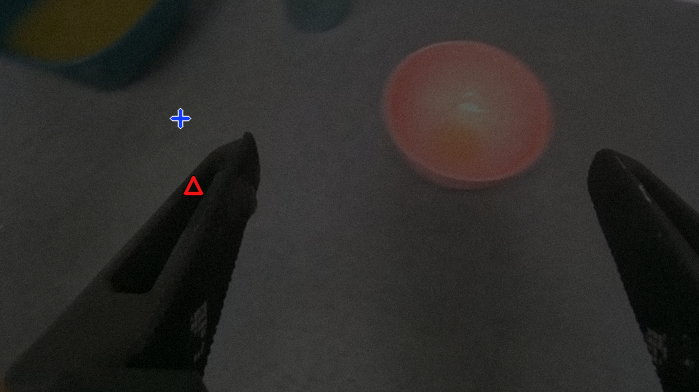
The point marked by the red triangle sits 0.10 m from the camera.
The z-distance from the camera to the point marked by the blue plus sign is 0.48 m.
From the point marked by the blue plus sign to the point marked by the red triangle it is 0.41 m.
